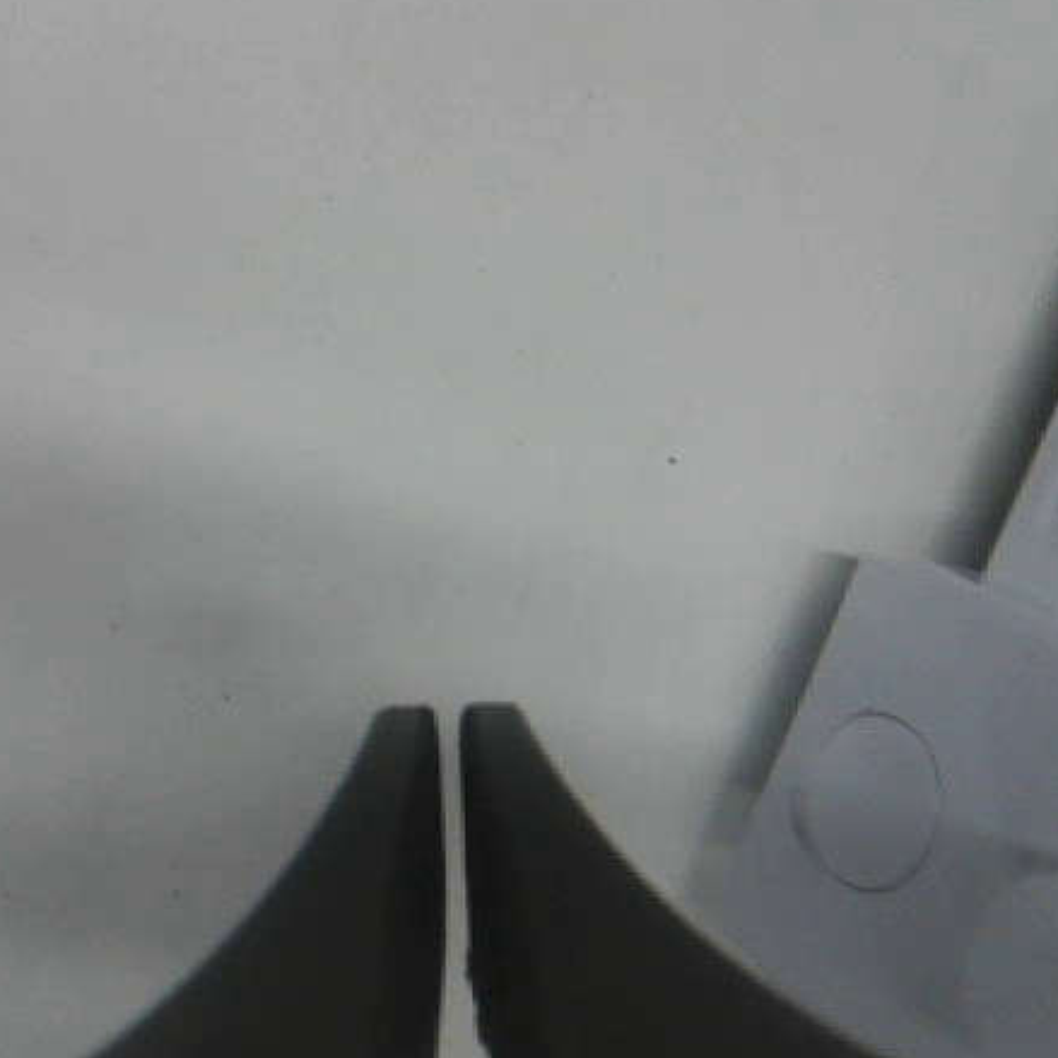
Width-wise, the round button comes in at 30 mm.
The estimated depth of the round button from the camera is 233 mm.
